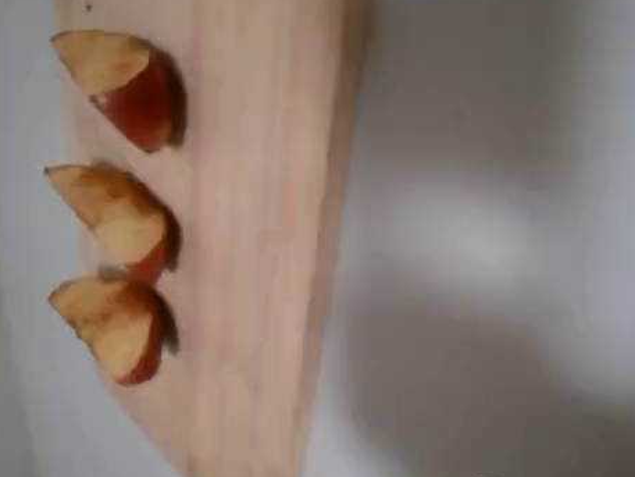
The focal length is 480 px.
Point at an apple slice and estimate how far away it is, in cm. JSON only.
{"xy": [113, 313], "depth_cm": 14.5}
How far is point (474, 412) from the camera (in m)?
0.103
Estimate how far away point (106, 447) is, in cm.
26.9
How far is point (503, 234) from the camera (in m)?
0.087
